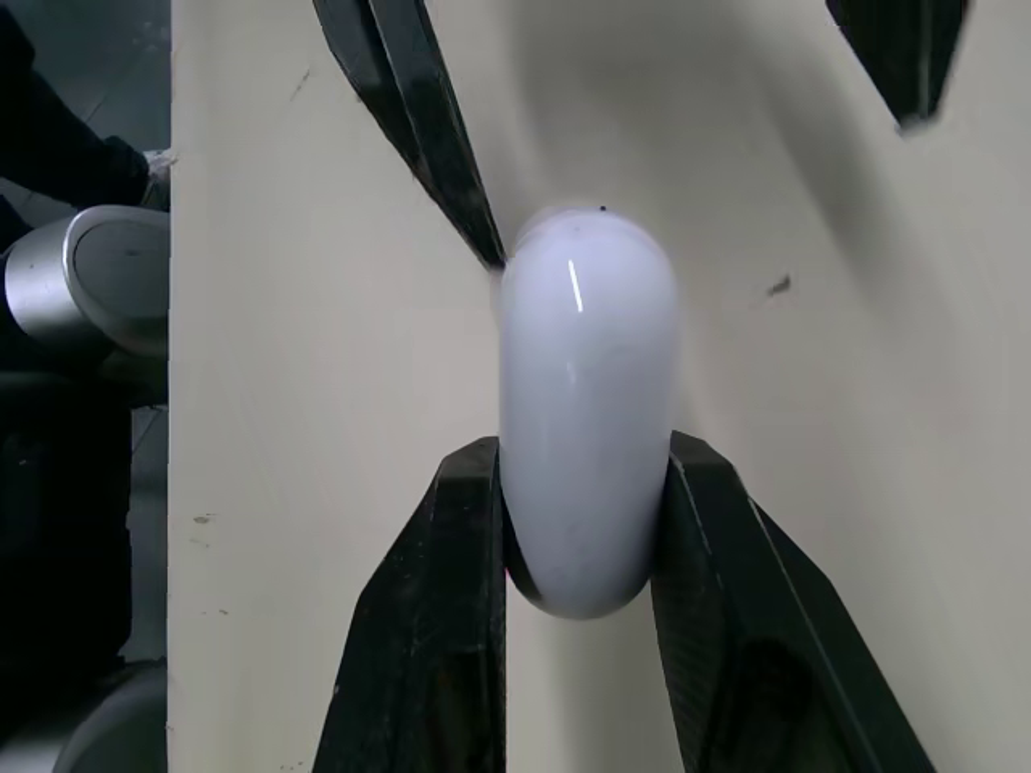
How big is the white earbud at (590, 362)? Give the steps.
Actual size ≈ 4.8 cm
Edges: (590, 210), (590, 615)
Apparent size = 615 - 210 = 405 px
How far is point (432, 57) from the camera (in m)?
0.10
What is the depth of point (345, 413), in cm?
16.1
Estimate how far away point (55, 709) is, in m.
0.28
